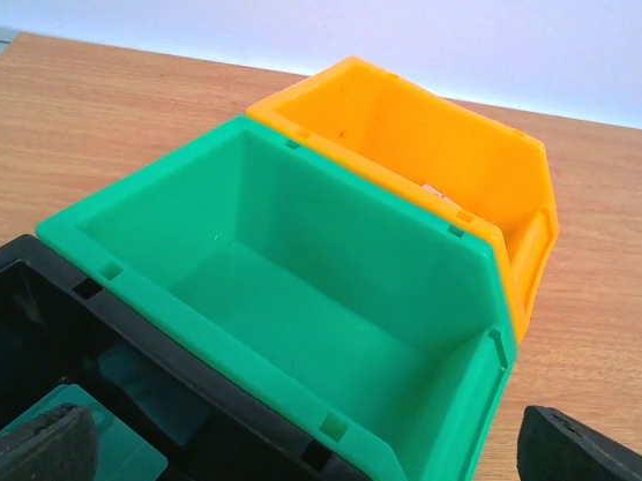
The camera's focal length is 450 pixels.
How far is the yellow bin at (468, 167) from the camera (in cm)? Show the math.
True span: about 17.9 cm
Opposite edges: (325, 71), (547, 256)
Span in pixels = sqrt((547 - 325)^2 + (256 - 71)^2) = 289 px
Depth = focal length * true span / span in pixels = 450 * 17.9 / 289 = 27.9 cm
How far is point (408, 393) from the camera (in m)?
0.229
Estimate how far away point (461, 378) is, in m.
0.195
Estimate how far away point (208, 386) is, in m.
0.131
